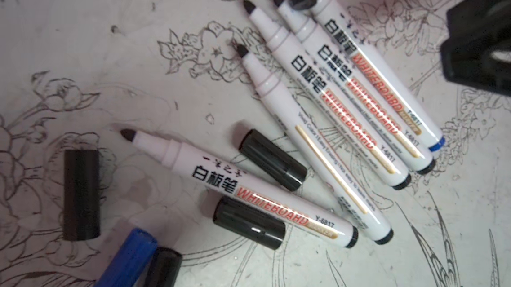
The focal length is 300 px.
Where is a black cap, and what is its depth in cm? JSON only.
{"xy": [257, 147], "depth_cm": 14.5}
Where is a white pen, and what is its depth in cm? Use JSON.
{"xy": [290, 54], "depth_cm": 14.7}
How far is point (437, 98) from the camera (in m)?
0.193
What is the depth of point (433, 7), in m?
0.189
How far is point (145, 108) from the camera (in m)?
0.138
